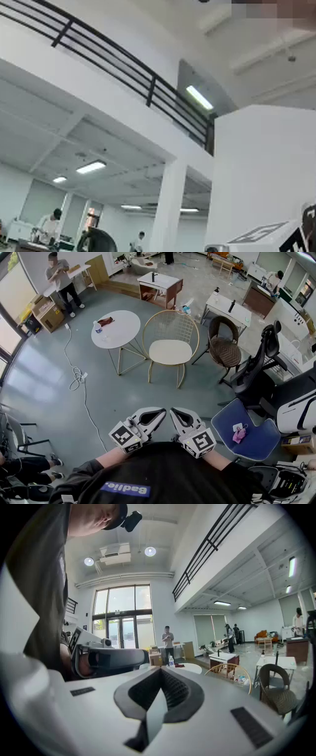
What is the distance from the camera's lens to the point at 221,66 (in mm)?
5313

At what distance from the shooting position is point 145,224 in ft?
19.534

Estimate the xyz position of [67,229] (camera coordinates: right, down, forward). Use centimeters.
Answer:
(-261.5, 307.8, 447.7)

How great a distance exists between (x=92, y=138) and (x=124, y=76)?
123.2 centimetres

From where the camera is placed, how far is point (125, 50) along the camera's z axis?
2.896 m

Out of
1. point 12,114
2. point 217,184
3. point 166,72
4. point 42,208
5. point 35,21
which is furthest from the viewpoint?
point 42,208

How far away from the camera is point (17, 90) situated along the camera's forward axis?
7.290 feet

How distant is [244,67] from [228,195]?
4.000 meters

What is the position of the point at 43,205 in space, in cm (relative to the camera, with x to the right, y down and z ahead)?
(-345.0, 238.1, 452.3)

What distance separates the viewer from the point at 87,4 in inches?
113.85

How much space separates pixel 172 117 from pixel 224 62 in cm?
348.0

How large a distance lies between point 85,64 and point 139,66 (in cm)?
96.7

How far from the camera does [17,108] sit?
2566 millimetres

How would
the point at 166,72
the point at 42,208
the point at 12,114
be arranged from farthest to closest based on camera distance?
the point at 42,208 → the point at 166,72 → the point at 12,114

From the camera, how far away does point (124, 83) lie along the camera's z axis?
265.9cm

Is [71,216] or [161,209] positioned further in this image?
[71,216]

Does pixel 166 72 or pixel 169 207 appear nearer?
pixel 169 207

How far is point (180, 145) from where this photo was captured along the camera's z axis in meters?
2.842

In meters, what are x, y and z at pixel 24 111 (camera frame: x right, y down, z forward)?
(-2.218, -0.351, 2.646)

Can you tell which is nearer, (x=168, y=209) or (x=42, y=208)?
(x=168, y=209)

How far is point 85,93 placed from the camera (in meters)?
1.961

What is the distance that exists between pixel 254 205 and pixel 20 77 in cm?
345.8

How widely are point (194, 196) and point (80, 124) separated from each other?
11.629ft
